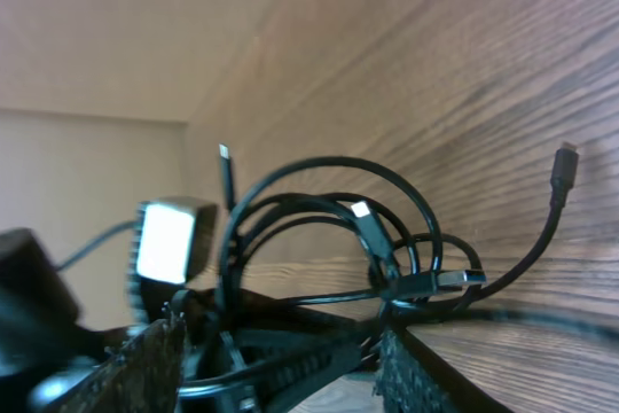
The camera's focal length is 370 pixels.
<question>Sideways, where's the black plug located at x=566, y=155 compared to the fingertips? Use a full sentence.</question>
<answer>In the left-right direction, the black plug located at x=566, y=155 is displaced from the claw by 17.2 cm to the right.</answer>
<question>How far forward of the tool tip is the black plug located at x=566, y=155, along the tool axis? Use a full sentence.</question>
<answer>Measured along the approach axis, the fingertips are short of the black plug located at x=566, y=155 by 14.8 cm.</answer>
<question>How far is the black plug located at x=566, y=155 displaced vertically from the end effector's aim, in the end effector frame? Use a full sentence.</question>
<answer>The gripper-frame vertical offset from the gripper line to the black plug located at x=566, y=155 comes out to 0.5 cm up.</answer>
